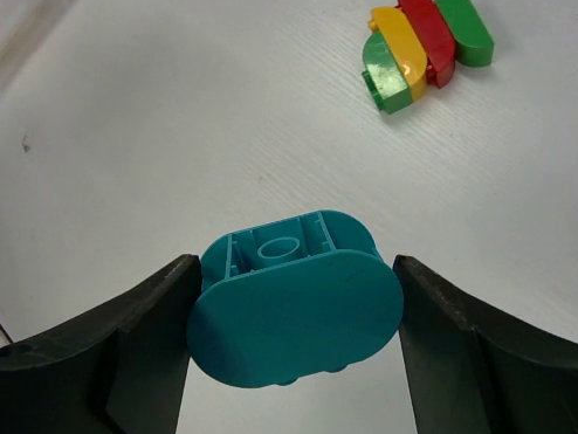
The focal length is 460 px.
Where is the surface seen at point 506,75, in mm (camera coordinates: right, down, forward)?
(147, -96, 304)

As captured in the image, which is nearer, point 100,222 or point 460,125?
point 460,125

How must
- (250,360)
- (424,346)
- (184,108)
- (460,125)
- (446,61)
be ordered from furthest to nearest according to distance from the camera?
(184,108), (460,125), (446,61), (250,360), (424,346)

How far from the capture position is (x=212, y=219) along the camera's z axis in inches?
14.47

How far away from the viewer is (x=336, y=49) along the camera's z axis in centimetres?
34.7

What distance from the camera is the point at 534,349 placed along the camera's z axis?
0.073 meters

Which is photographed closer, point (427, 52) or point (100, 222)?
point (427, 52)

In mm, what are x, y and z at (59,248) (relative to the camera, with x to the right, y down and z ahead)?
(-207, 28, 417)

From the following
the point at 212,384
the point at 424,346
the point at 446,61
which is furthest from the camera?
the point at 212,384

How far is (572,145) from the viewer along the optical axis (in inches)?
11.31

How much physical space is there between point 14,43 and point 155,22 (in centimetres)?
15.3

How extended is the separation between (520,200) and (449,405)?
23.8cm

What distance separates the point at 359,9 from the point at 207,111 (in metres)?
0.144

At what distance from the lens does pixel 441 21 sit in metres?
0.290

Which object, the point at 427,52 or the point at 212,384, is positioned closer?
the point at 427,52

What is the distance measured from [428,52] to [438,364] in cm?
24.3

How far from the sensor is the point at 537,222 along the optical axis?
11.43 inches

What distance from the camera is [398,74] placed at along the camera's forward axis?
298mm

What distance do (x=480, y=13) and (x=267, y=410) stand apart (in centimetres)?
32.0

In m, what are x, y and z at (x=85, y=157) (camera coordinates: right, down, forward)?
(-0.184, -0.054, 0.417)

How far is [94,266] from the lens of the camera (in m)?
0.401

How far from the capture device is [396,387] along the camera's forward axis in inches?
12.20

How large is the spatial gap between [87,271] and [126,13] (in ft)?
0.778
